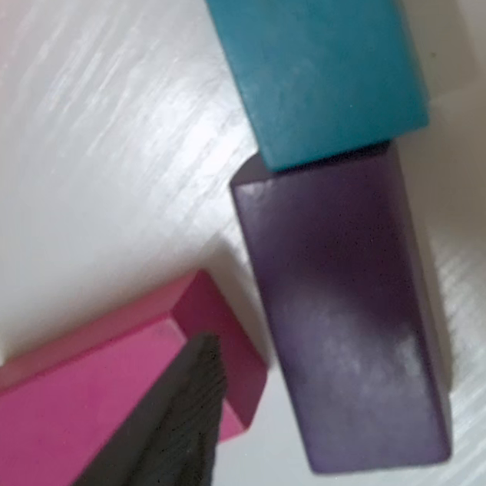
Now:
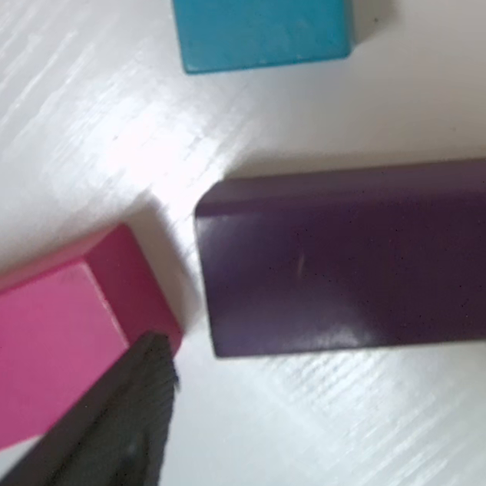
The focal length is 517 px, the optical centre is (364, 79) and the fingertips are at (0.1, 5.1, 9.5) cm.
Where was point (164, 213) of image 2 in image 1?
[236, 256]
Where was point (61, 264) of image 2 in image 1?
[148, 320]
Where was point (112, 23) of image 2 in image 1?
[166, 78]
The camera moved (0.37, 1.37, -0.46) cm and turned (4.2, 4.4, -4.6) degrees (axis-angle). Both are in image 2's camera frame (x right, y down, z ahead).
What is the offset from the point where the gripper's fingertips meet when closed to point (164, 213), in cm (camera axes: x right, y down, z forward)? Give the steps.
Match in image 1: (236, 256)
Lens distortion: small
Corrected for the turn = (236, 256) rotated by (-4.2, -4.4, 4.6) degrees = (172, 291)
Disparity in y = 291 - 213 = 78 px
Pixels from centre = 291 - 79 = 212 px
Depth = (focal length * move down - pixels from centre * move ahead) / disparity = (517 * 1.37 - 212 * (-0.46)) / 78 = (708.29 - (-97.52)) / 78 = 805.81 / 78 = 10.3 cm
Right of the camera ~ -4.0 cm
Down from the camera ~ 2.5 cm
From the fingertips = (right, down, depth) - fingertips = (-4.0, 2.5, 10.3) - (0.1, 5.1, 9.5) = (-4.1, -2.6, 0.8) cm
If I closed now, would that point be between the fingertips? no
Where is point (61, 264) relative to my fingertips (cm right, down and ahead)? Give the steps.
Match in image 1: (148, 320)
Lens distortion: small
Corrected for the turn = (148, 320) rotated by (-4.2, -4.4, 4.6) degrees = (68, 357)
Disparity in y = 357 - 264 = 93 px
Pixels from centre = 357 - 79 = 278 px
Depth = (focal length * move down - pixels from centre * move ahead) / disparity = (517 * 1.37 - 278 * (-0.46)) / 93 = (708.29 - (-127.88)) / 93 = 836.17 / 93 = 9.0 cm
Right of the camera ~ -5.3 cm
Down from the camera ~ 3.0 cm
From the fingertips = (right, down, depth) - fingertips = (-5.3, 3.0, 9.0) - (0.1, 5.1, 9.5) = (-5.4, -2.1, -0.5) cm
If I closed now, would that point be between the fingertips? no
